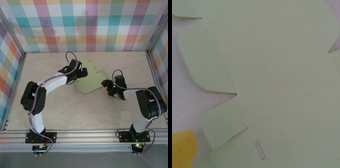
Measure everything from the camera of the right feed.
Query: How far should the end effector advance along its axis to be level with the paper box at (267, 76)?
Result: roughly 0.118 meters
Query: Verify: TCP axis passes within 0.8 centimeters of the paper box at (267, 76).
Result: no
